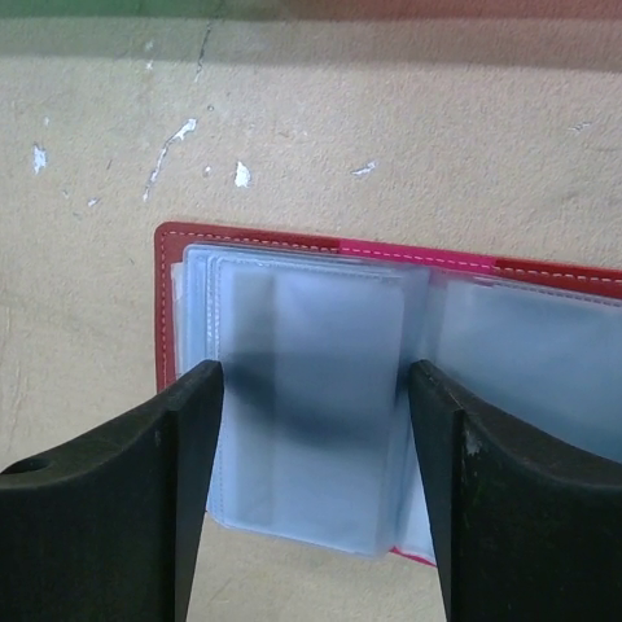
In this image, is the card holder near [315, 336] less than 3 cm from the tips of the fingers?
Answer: Yes.
